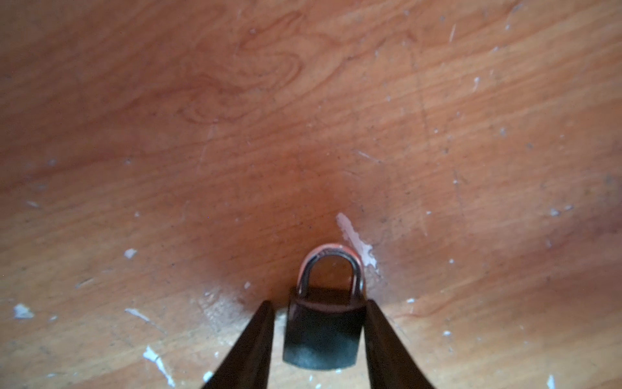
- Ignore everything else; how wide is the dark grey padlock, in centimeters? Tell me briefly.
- 3.1 cm, roughly.
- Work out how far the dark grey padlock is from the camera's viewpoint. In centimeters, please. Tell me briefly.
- Roughly 8.3 cm.
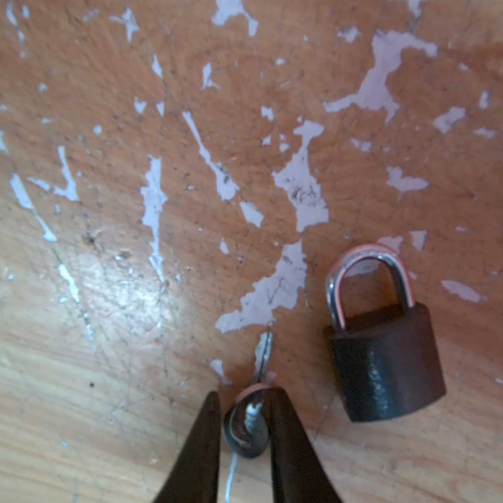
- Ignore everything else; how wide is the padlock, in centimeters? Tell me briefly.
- 3.2 cm, roughly.
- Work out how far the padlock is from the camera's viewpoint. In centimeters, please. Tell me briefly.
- Roughly 8.5 cm.
